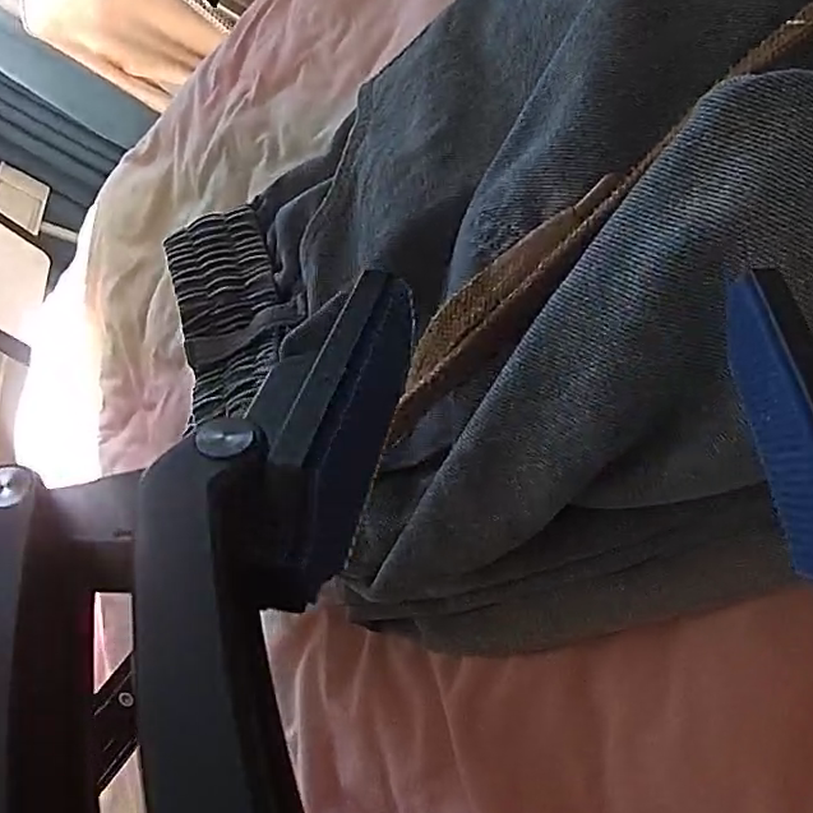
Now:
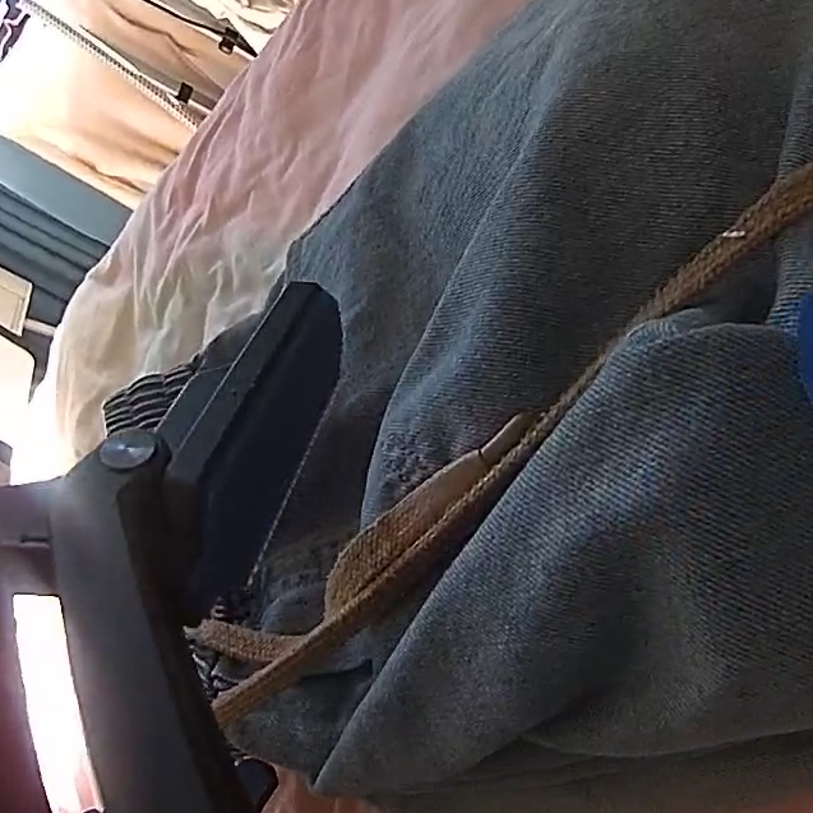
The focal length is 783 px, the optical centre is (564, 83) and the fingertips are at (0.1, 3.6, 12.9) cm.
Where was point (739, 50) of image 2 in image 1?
out of view
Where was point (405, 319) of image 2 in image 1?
[482, 135]
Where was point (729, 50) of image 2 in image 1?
out of view
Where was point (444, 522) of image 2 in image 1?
[538, 272]
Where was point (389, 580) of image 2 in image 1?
[482, 332]
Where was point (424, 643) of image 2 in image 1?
[511, 391]
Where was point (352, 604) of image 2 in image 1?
[443, 363]
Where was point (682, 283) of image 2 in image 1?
[750, 62]
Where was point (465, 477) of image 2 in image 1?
[558, 231]
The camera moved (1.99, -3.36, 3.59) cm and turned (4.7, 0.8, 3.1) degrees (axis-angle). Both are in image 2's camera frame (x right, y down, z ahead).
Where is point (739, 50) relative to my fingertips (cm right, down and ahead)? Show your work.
Match in image 1: out of view, so can't triangulate
Depth ≈ 20.1 cm
Right of the camera = (x - centre x) × depth / focal length = (739 - 564) × 20.1 / 783 = 4.5 cm
Down from the camera = (y - centre y) × depth / focal length = (50 - 83) × 20.1 / 783 = -0.8 cm
From the fingertips = (right, down, depth) - fingertips = (4.5, -0.8, 20.1) - (0.1, 3.6, 12.9) = (4.4, -4.4, 7.2) cm
Would closing now pinch that exact spot? no
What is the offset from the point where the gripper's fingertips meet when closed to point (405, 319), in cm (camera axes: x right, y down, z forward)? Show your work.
Match in image 1: (482, 135)
Lens distortion: too large to triangulate
Depth ≈ 24.4 cm
Right of the camera ≈ -5.2 cm
Down from the camera ≈ 7.7 cm
From the fingertips = (right, down, depth) - fingertips = (-5.2, 7.7, 24.4) - (0.1, 3.6, 12.9) = (-5.3, 4.1, 11.5) cm
Would closing now pinch that exact spot? no
